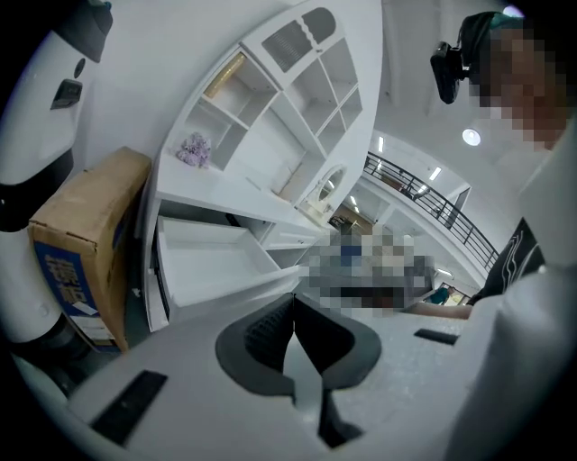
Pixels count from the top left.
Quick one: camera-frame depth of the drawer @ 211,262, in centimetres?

39 centimetres

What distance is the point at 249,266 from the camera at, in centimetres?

49 centimetres

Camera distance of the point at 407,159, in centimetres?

389 centimetres

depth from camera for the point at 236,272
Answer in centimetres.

43 centimetres

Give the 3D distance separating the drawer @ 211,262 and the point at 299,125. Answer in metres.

0.92 metres

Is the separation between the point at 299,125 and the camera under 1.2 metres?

Yes

